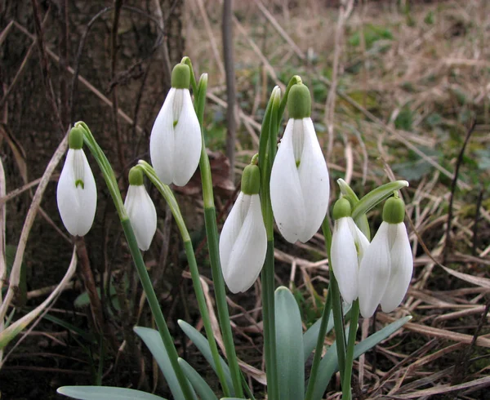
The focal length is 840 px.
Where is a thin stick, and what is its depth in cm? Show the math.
Pixel: (454, 189)
Opposite edges: (443, 263), (475, 119)
Apparent size = √((475 - 443)² + (263 - 119)²) = 148 px
Actual size ≈ 5.8 cm
Depth = focal length × actual size / apparent size = 840 × 5.8 / 148 = 32.9 cm
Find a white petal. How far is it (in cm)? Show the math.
Pixel: (287, 190)
Opposite edges: (288, 122), (291, 242)
Apparent size = √((291 - 288)² + (242 - 122)²) = 120 px
Actual size ≈ 2.6 cm
Depth = focal length × actual size / apparent size = 840 × 2.6 / 120 = 18.2 cm
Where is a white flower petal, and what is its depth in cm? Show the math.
Pixel: (313, 181)
Opposite edges: (308, 117), (311, 237)
Apparent size = √((311 - 308)² + (237 - 117)²) = 120 px
Actual size ≈ 2.6 cm
Depth = focal length × actual size / apparent size = 840 × 2.6 / 120 = 18.2 cm
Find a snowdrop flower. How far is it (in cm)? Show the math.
Pixel: (300, 174)
Opposite edges: (298, 239), (300, 84)
Apparent size = √((300 - 298)² + (239 - 84)²) = 155 px
Actual size ≈ 3.3 cm
Depth = focal length × actual size / apparent size = 840 × 3.3 / 155 = 17.9 cm
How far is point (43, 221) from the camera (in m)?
0.33
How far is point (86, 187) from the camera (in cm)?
19.9
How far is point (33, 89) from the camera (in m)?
0.32
